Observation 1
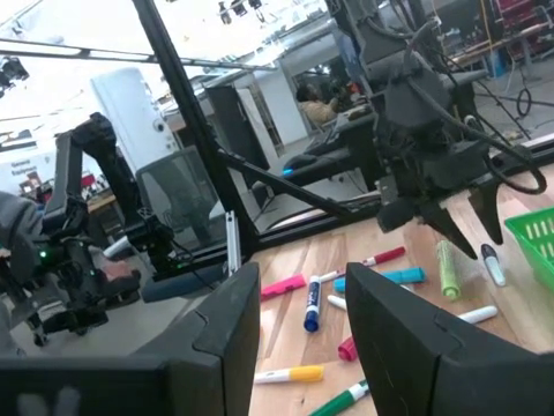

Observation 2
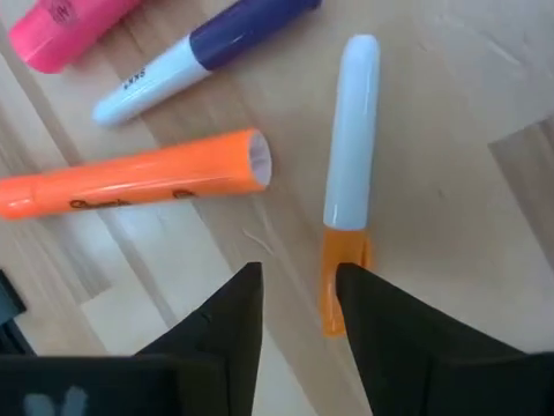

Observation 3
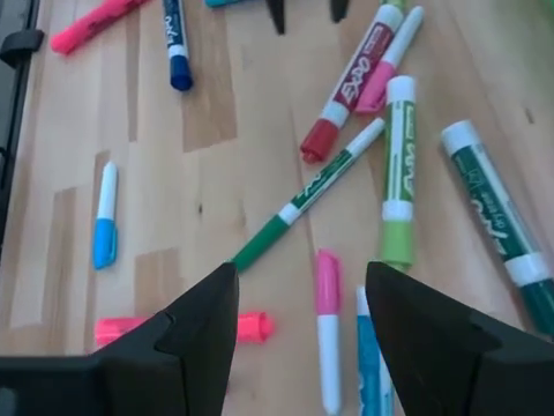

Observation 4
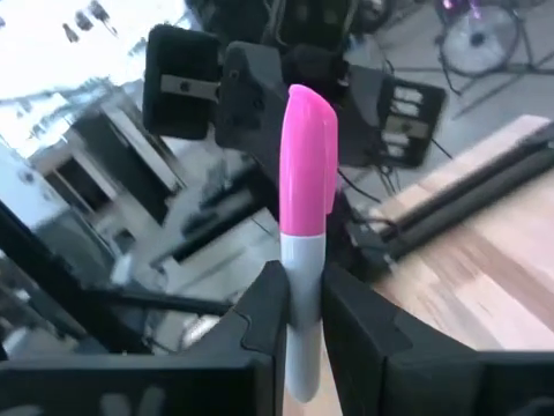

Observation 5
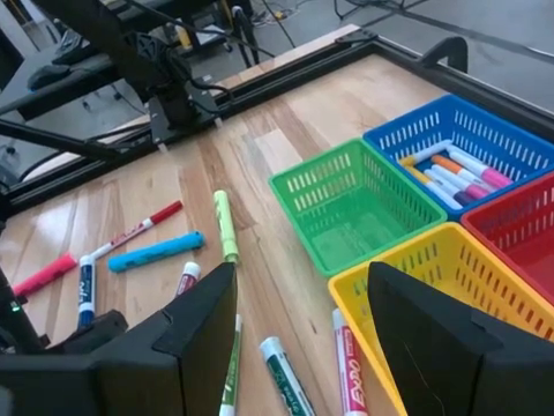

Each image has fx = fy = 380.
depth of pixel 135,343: 0.061 m
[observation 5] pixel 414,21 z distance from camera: 2.824 m
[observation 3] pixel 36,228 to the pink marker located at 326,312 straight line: 0.257 m
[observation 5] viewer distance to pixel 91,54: 1.032 m
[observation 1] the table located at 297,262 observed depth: 0.684 m
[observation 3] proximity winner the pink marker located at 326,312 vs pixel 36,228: The pink marker located at 326,312
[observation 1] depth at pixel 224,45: 4.315 m
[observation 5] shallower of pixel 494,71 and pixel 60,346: Pixel 60,346
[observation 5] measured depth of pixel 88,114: 2.800 m
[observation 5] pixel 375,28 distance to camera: 2.936 m
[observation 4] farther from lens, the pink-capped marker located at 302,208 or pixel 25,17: Pixel 25,17
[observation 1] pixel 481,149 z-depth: 0.405 m
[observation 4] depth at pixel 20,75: 3.536 m
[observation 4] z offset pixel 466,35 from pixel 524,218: 2.517 m
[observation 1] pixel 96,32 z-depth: 3.657 m
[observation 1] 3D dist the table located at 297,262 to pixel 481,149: 0.370 m
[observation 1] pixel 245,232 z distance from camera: 0.826 m
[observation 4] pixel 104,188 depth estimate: 4.293 m
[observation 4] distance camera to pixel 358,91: 0.221 m
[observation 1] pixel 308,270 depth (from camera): 0.630 m
